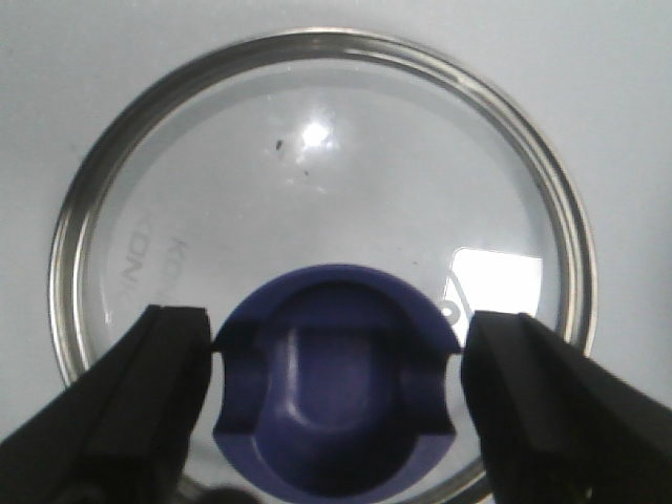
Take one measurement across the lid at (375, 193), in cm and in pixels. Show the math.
True span ≈ 16.7 cm
Edge pixels: (62, 213), (567, 181)
Apparent span = √((567 - 62)² + (213 - 181)²) = 506 px
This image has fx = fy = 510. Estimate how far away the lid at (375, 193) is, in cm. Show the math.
Depth = focal length × true span / apparent span = 510 × 16.7 / 506 = 16.8 cm
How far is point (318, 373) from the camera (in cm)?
12.3
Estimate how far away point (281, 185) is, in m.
0.17
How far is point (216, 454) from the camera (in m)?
0.19
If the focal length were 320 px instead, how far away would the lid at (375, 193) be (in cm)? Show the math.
Depth = focal length × true span / apparent span = 320 × 16.7 / 506 = 10.6 cm
